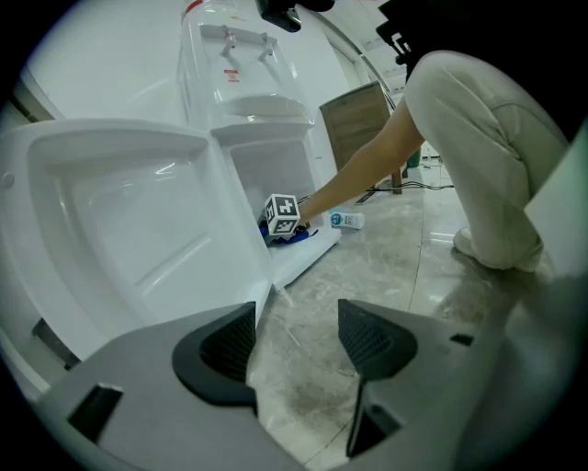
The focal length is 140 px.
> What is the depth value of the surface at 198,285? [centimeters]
About 17.0 cm.
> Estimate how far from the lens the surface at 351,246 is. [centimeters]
About 44.9 cm.
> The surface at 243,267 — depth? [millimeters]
About 263 mm.
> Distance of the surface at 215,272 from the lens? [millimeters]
About 203 mm.
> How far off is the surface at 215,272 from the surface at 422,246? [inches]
About 20.7 in.
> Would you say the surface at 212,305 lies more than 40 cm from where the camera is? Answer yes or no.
No.
